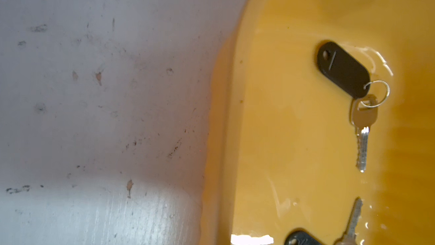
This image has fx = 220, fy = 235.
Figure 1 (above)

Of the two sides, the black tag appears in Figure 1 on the right.
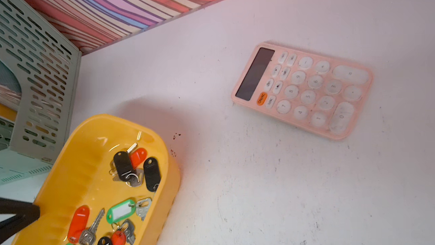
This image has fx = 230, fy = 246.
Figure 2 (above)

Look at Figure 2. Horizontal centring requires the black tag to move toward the right.
